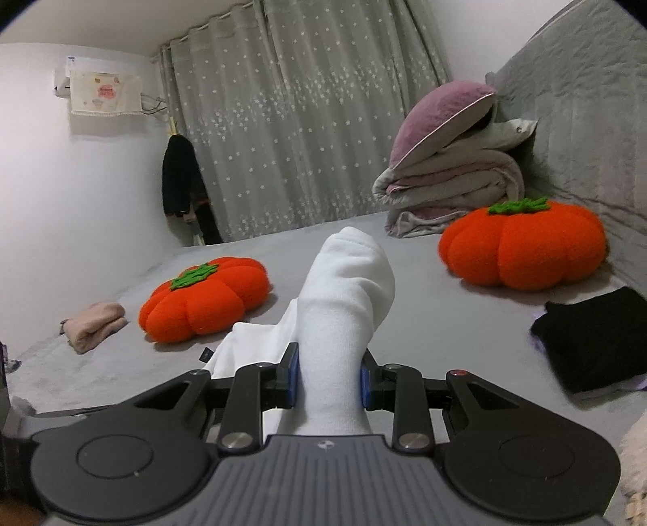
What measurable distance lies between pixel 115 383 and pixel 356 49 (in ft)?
8.817

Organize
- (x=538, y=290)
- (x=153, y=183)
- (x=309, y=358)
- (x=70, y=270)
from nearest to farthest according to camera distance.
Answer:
1. (x=309, y=358)
2. (x=538, y=290)
3. (x=70, y=270)
4. (x=153, y=183)

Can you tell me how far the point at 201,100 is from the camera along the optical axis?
236.2 centimetres

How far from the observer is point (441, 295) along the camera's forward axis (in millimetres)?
557

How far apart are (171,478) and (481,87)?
93.6 cm

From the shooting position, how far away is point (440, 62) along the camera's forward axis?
185.5cm

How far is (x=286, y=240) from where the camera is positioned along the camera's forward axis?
4.619ft

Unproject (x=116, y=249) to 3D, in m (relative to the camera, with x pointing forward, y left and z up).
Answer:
(1.985, 1.665, 0.250)

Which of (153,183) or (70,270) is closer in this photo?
(70,270)

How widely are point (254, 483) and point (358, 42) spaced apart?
9.107 feet

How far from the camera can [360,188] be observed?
243.2 centimetres

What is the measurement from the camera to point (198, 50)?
2.145 metres

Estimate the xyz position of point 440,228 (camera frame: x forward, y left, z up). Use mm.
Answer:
(923, -379, 169)

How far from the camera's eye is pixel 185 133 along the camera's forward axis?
2514 mm

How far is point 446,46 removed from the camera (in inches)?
68.56

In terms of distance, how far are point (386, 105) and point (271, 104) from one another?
0.995 meters

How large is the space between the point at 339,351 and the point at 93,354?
0.910 metres

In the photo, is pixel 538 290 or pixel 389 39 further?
pixel 389 39

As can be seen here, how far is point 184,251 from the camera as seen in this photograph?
1.910 m

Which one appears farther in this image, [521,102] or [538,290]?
[521,102]

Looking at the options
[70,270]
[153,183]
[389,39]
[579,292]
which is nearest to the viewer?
[579,292]

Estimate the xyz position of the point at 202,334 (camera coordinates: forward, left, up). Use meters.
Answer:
(0.657, 0.285, -0.128)

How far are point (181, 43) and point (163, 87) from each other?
52.0cm
